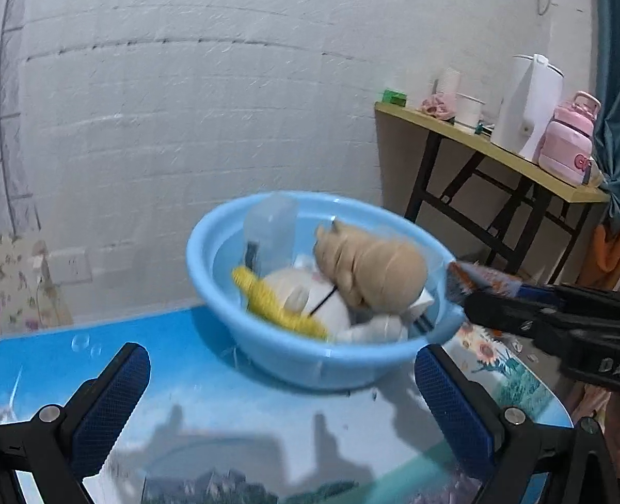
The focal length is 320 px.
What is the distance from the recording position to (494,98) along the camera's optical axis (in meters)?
1.02

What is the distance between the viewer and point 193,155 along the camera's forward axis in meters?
0.66

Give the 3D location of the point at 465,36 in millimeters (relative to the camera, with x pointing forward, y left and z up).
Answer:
(799, -550, 724)

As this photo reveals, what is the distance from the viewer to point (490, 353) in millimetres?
321

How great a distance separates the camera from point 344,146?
840 mm

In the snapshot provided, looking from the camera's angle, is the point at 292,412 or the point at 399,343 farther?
the point at 292,412

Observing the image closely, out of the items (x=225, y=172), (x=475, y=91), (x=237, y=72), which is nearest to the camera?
(x=237, y=72)

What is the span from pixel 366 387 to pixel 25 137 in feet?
2.45

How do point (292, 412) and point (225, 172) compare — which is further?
point (225, 172)

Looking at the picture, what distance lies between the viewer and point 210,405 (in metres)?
0.22

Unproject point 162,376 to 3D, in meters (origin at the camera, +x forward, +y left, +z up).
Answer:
(0.235, 0.124, -0.107)

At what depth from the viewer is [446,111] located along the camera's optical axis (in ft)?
2.35

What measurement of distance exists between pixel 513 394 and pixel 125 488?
1.212 ft

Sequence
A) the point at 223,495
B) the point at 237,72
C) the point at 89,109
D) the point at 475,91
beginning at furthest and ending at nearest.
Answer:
the point at 475,91 > the point at 237,72 > the point at 89,109 > the point at 223,495

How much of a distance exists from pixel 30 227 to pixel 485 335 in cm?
89.9

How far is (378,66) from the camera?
0.74 meters

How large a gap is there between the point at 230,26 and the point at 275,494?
29.50 inches

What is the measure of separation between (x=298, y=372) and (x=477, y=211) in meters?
1.42

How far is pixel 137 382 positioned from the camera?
8.7cm

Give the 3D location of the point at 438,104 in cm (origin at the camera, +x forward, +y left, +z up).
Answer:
(73.4, -35.2, 39.1)

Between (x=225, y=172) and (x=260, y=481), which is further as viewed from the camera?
(x=225, y=172)

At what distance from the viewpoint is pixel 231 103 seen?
632mm

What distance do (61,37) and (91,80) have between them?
12.6cm
